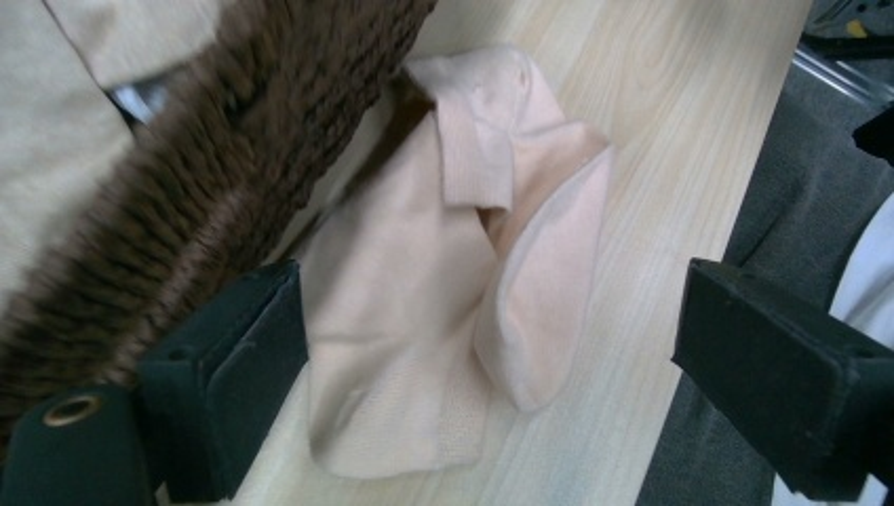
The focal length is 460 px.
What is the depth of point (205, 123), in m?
0.076
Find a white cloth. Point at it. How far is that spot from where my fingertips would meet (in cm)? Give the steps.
Where the fingertips would meet: pixel (486, 283), depth ≈ 11.4 cm
White cloth: pixel (448, 262), depth ≈ 18.6 cm
Forward = object depth - fingertip depth = 18.6 - 11.4 = 7.2 cm
Right of the fingertips ≈ -0.9 cm
Down from the fingertips ≈ -0.4 cm
Total distance = √(forward² + right² + down²) = √(7.2² + (-0.9)² + (-0.4)²) = 7.3 cm
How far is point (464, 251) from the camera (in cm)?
18.7
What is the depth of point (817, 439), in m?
0.064
